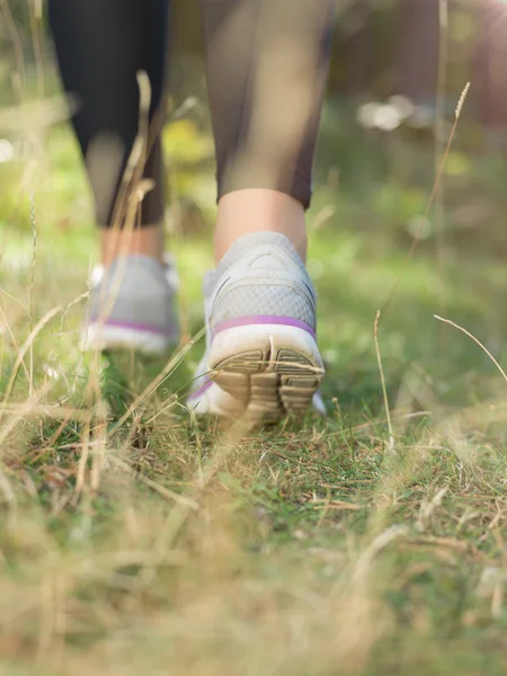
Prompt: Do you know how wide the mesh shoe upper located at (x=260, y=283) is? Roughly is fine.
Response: 3 inches.

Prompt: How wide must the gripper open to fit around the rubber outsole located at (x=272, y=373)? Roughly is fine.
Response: 3 inches.

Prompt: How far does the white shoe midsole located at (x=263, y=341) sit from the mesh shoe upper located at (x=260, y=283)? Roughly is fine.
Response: 2 inches.

